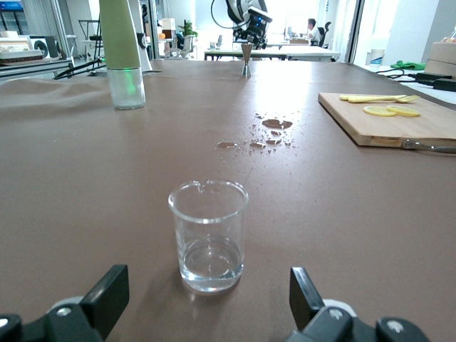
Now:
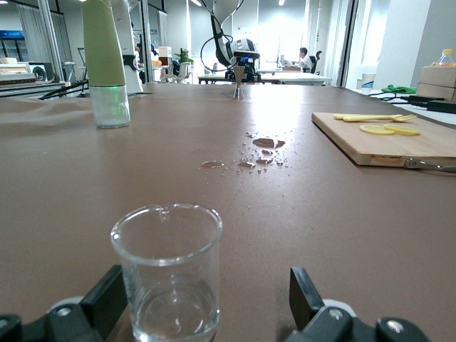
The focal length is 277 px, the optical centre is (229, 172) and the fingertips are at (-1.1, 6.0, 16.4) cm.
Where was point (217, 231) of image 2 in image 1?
[244, 201]
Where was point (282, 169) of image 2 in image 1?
[290, 149]
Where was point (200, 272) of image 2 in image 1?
[229, 232]
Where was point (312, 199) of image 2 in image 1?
[316, 176]
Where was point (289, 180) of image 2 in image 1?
[296, 159]
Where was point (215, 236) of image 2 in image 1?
[242, 204]
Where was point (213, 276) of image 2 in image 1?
[240, 234]
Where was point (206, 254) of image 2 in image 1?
[235, 218]
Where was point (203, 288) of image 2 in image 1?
[230, 245]
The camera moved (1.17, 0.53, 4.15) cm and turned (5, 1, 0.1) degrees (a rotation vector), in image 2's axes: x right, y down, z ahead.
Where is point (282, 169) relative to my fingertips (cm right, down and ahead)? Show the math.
In image 1: (290, 149)
Lens distortion: small
Without the rotation = (290, 149) rotated by (-5, -1, -0.1) degrees = (285, 173)
Disparity in y = 173 - 169 = 4 px, too small to triangulate
Depth by eye ≈ 35.8 cm
Right of the camera = (x - centre x) * depth / focal length = (282 - 229) * 35.8 / 277 = 6.8 cm
Down from the camera = (y - centre y) * depth / focal length = (169 - 172) * 35.8 / 277 = -0.4 cm
From the fingertips = (right, down, depth) - fingertips = (6.8, -0.4, 35.8) - (-1.1, 6.0, 16.4) = (7.9, -6.4, 19.4) cm
Between the fingers? no
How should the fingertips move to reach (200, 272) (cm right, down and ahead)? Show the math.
In image 1: (229, 232)
Lens distortion: small
Without the rotation = (229, 232) rotated by (-5, -1, -0.1) degrees = (224, 258)
Disparity in x = 224 - 200 = 24 px
Pixels from centre = 224 - 229 = -5 px
Depth = (focal length * move right - pixels from centre * move ahead) / disparity = (277 * 1.17 - (-5) * 4.15) / 24 = (324.09 - (-20.75)) / 24 = 344.84 / 24 = 14.4 cm
Right of the camera = (x - centre x) * depth / focal length = (200 - 229) * 14.4 / 277 = -1.5 cm
Down from the camera = (y - centre y) * depth / focal length = (272 - 172) * 14.4 / 277 = 5.2 cm
From the fingertips = (right, down, depth) - fingertips = (-1.5, 5.2, 14.4) - (-1.1, 6.0, 16.4) = (-0.4, -0.8, -2.0) cm
Between the fingers? yes
